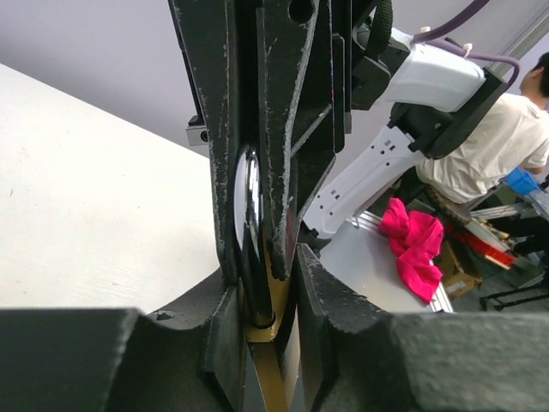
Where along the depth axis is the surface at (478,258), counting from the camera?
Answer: The depth is 253.4 cm.
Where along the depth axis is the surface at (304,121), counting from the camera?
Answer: The depth is 12.6 cm.
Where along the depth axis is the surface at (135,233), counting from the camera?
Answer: The depth is 53.5 cm.
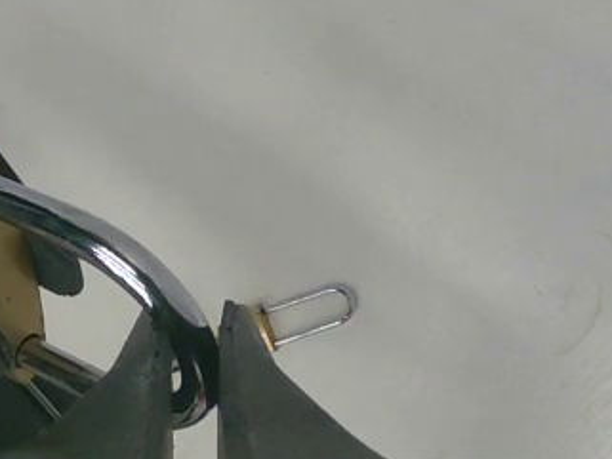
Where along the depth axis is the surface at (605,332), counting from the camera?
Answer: The depth is 39.7 cm.
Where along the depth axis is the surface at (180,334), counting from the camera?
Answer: The depth is 12.6 cm.
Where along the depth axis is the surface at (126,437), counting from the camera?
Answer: The depth is 8.1 cm.
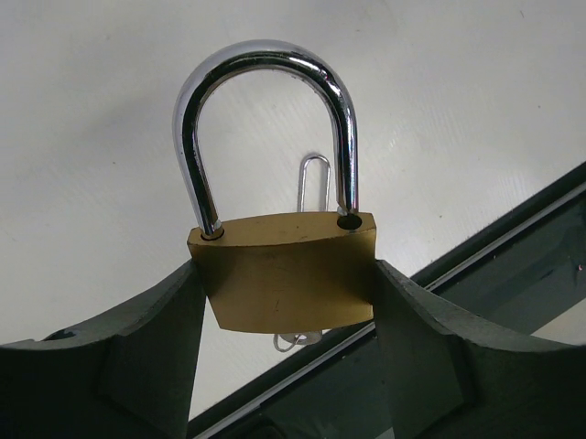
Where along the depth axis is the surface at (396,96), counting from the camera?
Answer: The depth is 29.5 cm.
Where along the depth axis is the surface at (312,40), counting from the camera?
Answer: The depth is 26.5 cm.
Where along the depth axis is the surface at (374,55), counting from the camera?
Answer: The depth is 28.0 cm.
